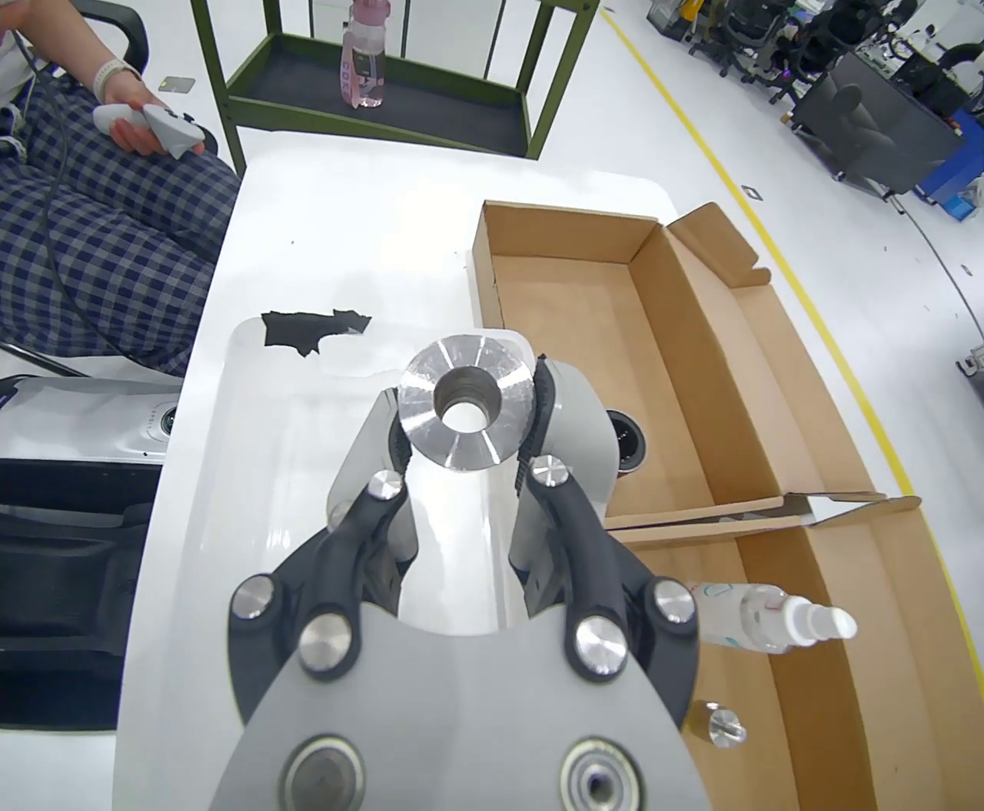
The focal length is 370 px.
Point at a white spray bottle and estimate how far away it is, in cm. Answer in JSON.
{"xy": [761, 615], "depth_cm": 19.9}
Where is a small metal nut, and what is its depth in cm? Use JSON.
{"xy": [715, 726], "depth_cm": 21.7}
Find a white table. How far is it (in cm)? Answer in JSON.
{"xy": [369, 200], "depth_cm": 43.7}
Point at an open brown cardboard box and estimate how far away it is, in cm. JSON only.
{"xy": [584, 323], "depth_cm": 40.5}
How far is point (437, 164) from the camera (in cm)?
49.1
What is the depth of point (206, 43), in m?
0.59
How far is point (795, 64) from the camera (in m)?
2.71
